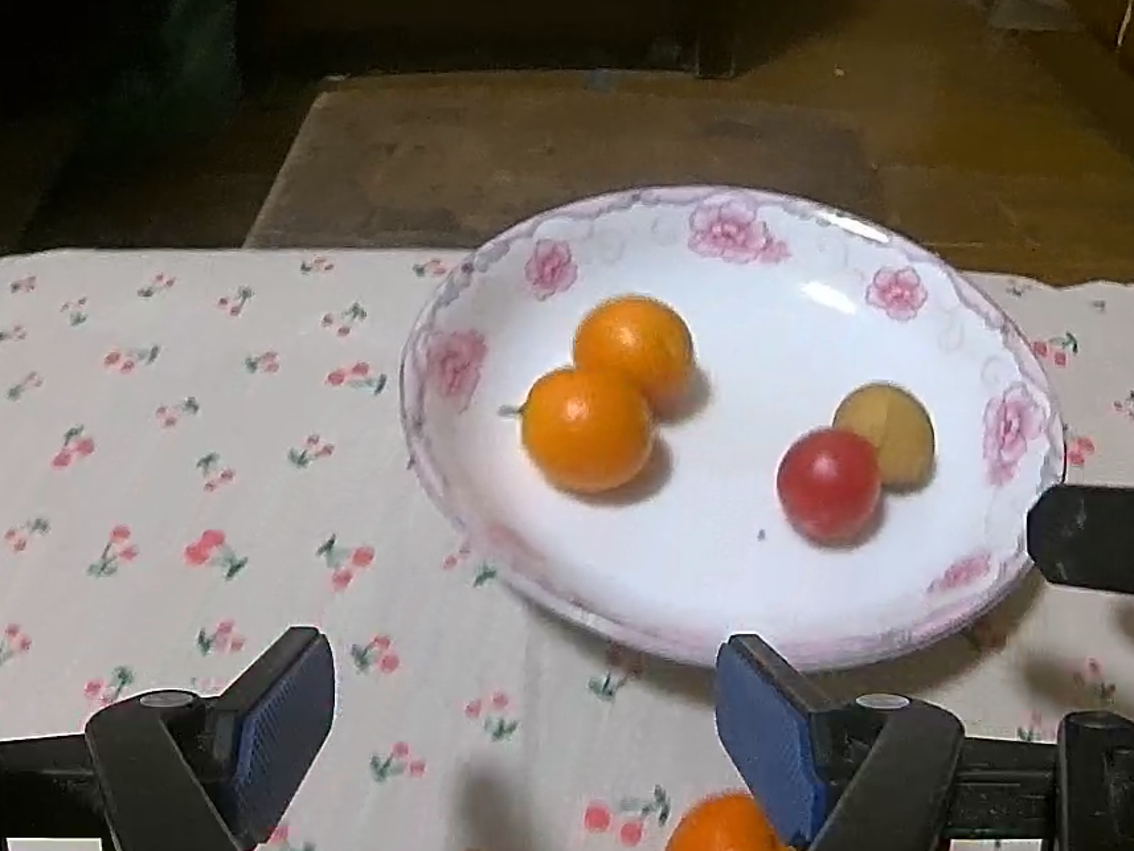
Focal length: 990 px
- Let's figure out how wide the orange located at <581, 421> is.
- 3.5 centimeters.
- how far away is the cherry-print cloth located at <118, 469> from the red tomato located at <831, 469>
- 20.6 centimeters.
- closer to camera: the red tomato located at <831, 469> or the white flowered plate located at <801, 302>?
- The red tomato.
